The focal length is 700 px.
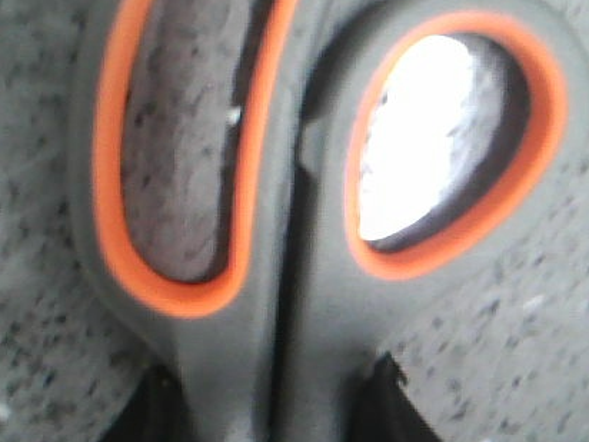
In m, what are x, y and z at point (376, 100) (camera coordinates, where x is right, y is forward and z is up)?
(0.012, 0.106, 0.018)

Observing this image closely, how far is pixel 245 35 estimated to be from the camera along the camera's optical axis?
0.356 ft

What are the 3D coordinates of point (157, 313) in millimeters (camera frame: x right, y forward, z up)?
(-20, 104, -14)

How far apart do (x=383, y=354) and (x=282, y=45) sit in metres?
0.05

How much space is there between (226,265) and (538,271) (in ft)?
0.18

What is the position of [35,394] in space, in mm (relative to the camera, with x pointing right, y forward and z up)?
(-46, 123, -30)

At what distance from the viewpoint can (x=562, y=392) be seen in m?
0.13

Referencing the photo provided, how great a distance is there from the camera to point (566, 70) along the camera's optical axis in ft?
0.36

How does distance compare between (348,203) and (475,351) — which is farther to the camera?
(475,351)

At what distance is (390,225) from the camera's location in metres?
0.12

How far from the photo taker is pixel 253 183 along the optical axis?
103mm

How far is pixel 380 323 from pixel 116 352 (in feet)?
0.15

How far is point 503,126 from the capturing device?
116mm

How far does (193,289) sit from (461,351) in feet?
0.17

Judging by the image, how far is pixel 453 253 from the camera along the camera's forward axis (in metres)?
0.11

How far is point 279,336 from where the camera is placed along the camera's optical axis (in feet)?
0.35

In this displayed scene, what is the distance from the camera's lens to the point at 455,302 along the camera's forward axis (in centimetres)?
12.5

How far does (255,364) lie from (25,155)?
2.02 inches

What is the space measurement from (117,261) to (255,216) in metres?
0.02
